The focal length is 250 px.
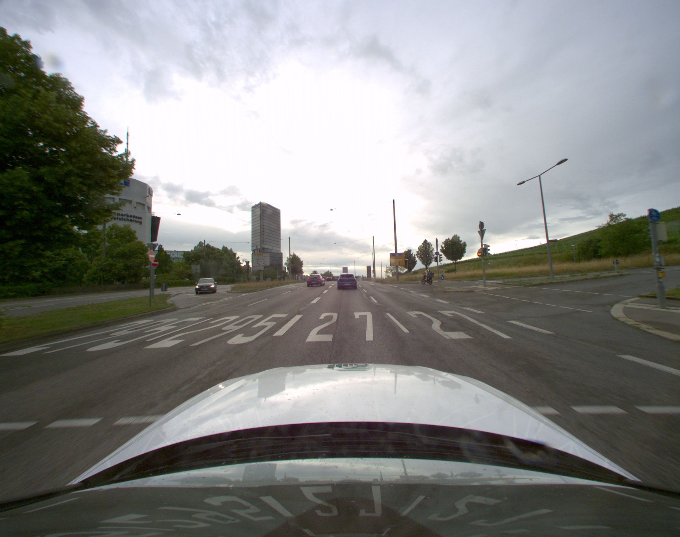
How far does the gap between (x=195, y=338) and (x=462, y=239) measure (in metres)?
36.3

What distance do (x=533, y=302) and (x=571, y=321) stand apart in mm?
4149

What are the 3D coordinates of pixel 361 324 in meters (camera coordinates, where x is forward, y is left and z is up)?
(7.40, -0.50, -1.64)

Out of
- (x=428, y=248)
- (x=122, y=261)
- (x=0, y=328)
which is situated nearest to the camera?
(x=0, y=328)

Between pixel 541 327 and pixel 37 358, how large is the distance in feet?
38.0

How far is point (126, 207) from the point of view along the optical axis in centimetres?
933

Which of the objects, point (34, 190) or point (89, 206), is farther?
point (89, 206)

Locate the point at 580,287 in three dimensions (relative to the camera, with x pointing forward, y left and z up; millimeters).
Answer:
(13828, -12803, -1118)

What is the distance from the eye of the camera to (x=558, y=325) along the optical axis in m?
6.62

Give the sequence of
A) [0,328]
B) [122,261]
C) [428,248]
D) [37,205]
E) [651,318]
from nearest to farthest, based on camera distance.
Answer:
[651,318] < [37,205] < [0,328] < [122,261] < [428,248]

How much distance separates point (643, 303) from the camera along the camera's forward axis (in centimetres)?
865

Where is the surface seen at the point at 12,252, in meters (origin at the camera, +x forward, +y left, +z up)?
(7.19, 9.39, 0.41)

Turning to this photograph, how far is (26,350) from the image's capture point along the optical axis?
619 centimetres

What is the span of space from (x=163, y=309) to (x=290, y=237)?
184 ft

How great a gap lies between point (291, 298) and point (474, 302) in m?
9.94

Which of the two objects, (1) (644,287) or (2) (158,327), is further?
(1) (644,287)

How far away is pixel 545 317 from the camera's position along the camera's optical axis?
25.5 ft

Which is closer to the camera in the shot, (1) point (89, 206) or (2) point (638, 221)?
(1) point (89, 206)

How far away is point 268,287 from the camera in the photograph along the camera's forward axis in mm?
29277

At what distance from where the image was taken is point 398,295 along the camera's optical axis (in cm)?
1570

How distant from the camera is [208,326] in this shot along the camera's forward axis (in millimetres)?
7863

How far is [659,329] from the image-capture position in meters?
5.75

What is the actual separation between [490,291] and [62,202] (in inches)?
771
